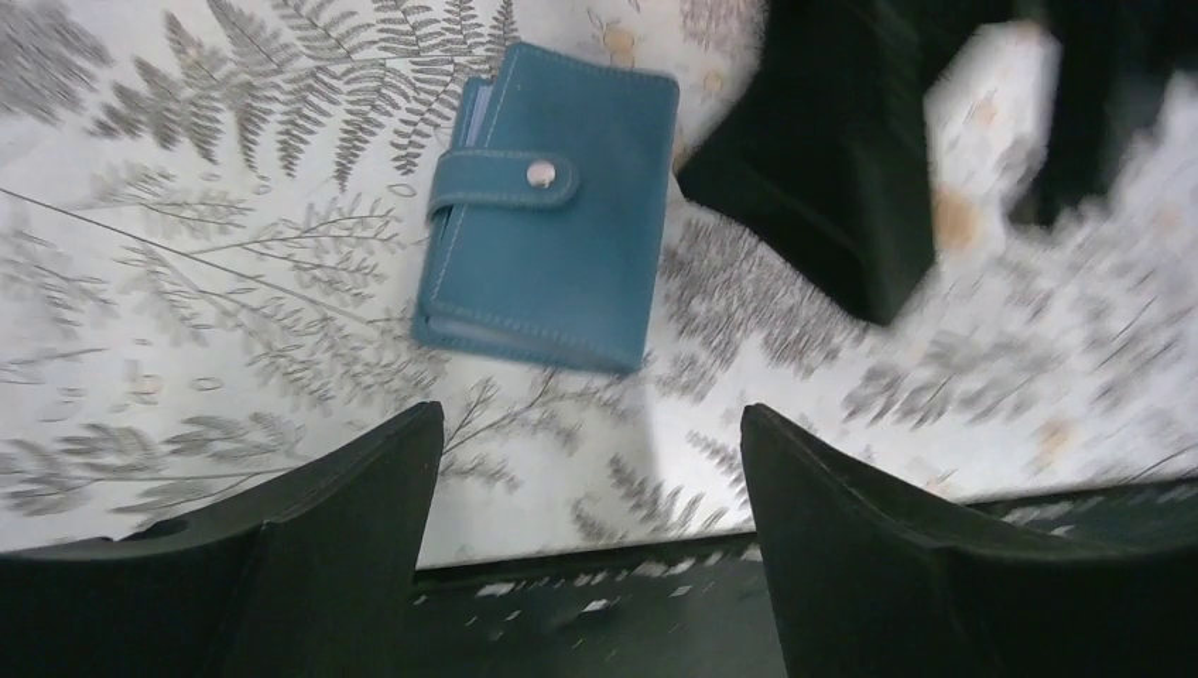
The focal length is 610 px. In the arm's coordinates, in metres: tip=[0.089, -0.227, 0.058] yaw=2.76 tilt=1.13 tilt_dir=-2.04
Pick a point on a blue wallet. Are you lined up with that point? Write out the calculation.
Blue wallet: pixel (547, 201)
Going straight down, the gripper lands at: (562, 442)
Offset right in the picture ~ -0.010 m
Offset up in the picture ~ 0.074 m
Picture right, in the arm's axes = (cos(yaw), sin(yaw)) = (cos(2.76), sin(2.76)) = (-0.928, 0.372)
Picture up, in the arm's axes = (-sin(yaw), cos(yaw)) = (-0.372, -0.928)
Move = offset right * picture right + offset up * picture up = -0.010 * (-0.928, 0.372) + 0.074 * (-0.372, -0.928) = (-0.018, -0.072) m
Goal = tip + move = (0.089, -0.227) + (-0.018, -0.072) = (0.071, -0.299) m
Length of the move = sqrt((-0.018)**2 + (-0.072)**2) = 0.074 m
Lined up (within 0.02 m)? 0.074 >= 0.02, so no
